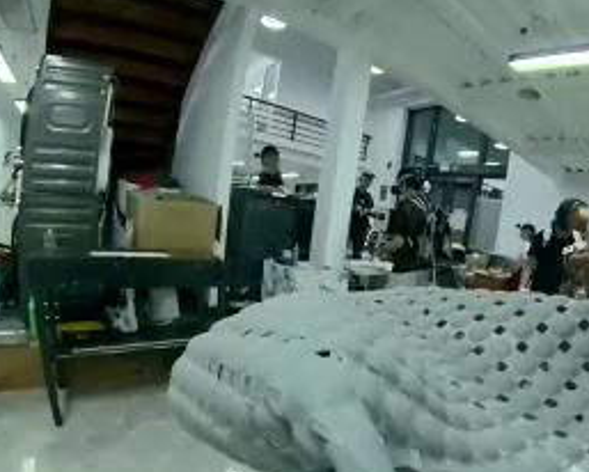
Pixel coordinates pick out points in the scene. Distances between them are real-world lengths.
range point <60, 324> to point <147, 454> - 0.98 meters.
range point <415, 280> to point <53, 209> - 2.51 meters.
range point <491, 186> to point <491, 74> - 2.28 meters.
depth reading for point <491, 74> - 2.96 meters.
